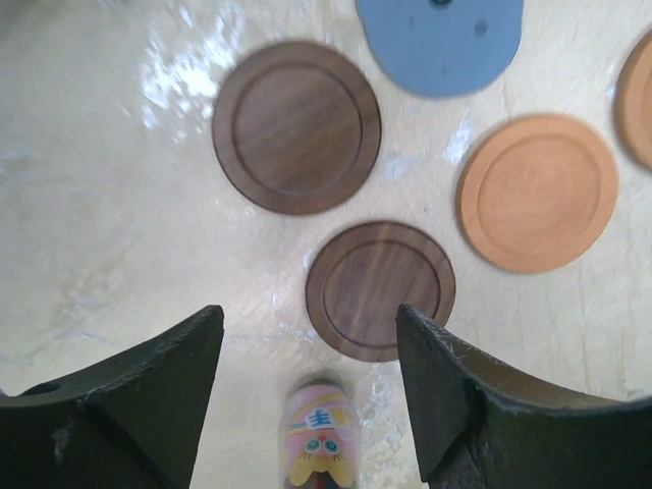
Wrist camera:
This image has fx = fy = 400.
remaining fingertip advance to the dark brown coaster located at (377, 267): 6.7 cm
sideways alignment to the dark brown coaster located at (377, 267): 3.6 cm to the right
the blue-grey coaster located at (440, 48) forward distance from tips along the gripper's axis: 13.2 cm
lateral move to align with the tan-orange coaster located at (537, 194): 12.5 cm to the right
